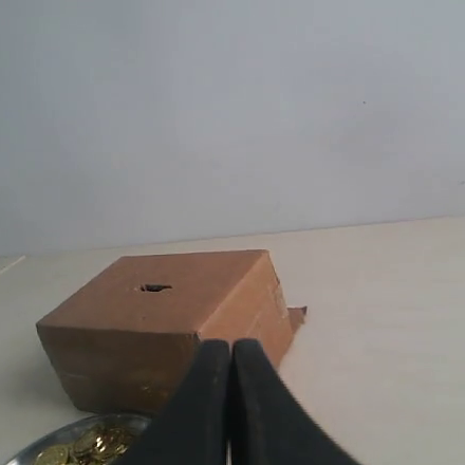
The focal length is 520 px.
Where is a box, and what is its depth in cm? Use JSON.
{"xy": [119, 342], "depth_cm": 44.9}
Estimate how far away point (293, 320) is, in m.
0.565
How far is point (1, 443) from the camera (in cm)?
53.5
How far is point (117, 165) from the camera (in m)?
0.881
